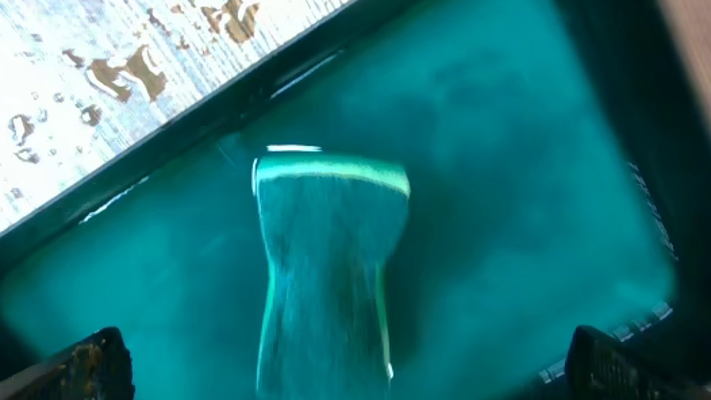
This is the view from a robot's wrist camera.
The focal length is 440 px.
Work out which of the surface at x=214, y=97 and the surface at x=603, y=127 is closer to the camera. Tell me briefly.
Going with the surface at x=214, y=97.
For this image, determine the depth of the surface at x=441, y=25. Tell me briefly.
Somewhere near 0.165 m.
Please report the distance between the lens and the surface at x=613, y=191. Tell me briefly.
About 0.184 m.
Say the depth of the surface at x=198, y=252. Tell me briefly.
The depth is 0.178 m.
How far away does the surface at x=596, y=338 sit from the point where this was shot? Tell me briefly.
Depth: 0.087 m.
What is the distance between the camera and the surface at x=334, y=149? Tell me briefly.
It's 0.173 m away.
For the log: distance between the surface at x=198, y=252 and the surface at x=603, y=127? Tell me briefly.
About 0.172 m apart.
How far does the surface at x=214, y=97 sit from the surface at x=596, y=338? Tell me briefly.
I'd say 0.115 m.
